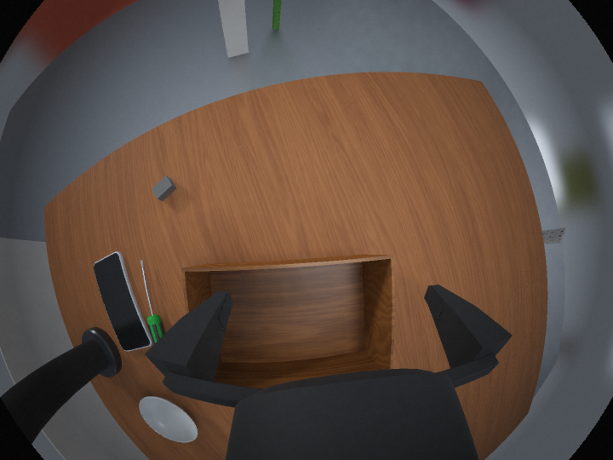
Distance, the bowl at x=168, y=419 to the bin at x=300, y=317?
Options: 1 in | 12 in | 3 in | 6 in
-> 12 in
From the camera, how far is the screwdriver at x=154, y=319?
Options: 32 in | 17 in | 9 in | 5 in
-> 9 in
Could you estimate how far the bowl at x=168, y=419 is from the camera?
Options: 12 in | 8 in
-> 8 in
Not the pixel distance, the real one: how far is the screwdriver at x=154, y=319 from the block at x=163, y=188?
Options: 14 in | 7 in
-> 7 in
